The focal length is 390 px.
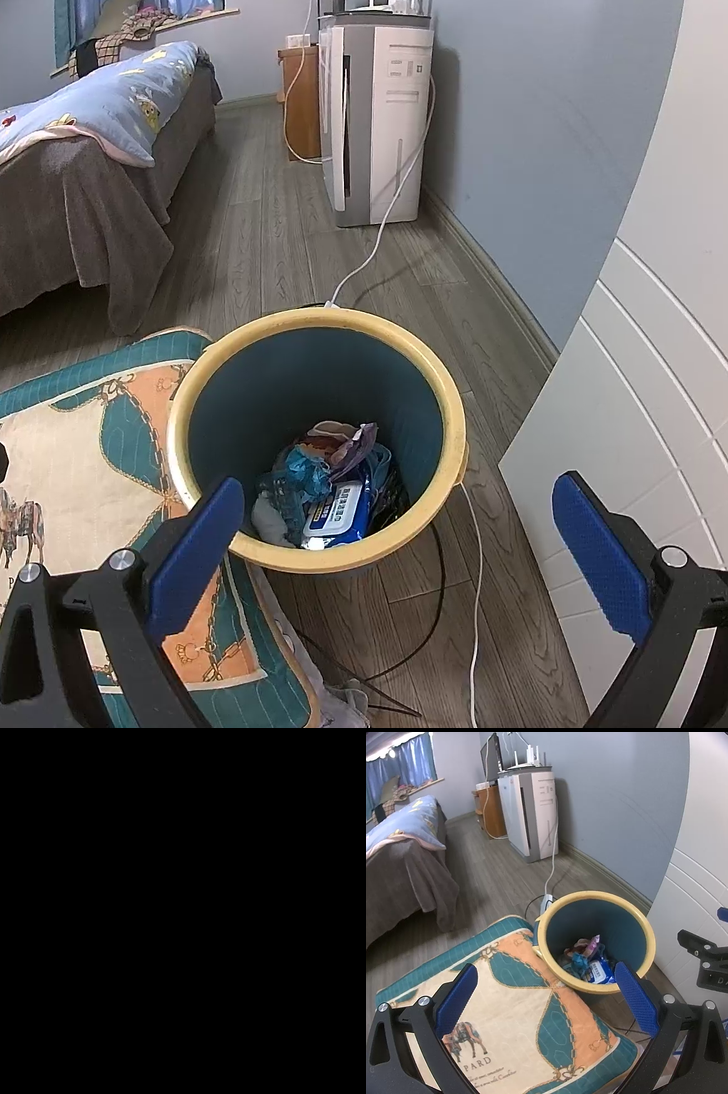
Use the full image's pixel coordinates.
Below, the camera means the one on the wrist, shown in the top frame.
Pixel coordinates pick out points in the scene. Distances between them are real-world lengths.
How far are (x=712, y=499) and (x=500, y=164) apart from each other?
0.693 m

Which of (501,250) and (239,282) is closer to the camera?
(501,250)

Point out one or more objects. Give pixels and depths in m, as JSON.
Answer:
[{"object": "blue packet", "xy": [339, 504], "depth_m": 0.433}]

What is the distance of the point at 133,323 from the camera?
2.534 feet

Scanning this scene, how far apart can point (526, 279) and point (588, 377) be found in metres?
0.408

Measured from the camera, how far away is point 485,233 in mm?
787

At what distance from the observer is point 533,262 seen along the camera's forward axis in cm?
63.3

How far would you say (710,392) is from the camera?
17.6 centimetres

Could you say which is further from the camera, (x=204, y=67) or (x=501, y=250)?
(x=204, y=67)

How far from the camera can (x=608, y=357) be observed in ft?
0.924

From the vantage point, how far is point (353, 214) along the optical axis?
39.24 inches

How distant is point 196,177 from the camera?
1376 mm

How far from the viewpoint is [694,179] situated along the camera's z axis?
156 mm

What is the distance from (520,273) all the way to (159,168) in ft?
3.331

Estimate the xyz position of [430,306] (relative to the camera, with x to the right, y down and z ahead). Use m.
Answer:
(0.139, -0.121, 0.798)

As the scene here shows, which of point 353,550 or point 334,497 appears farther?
point 334,497

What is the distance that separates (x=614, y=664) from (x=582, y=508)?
406mm

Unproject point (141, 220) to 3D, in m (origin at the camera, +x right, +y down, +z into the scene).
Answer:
(-0.520, -0.330, 0.737)
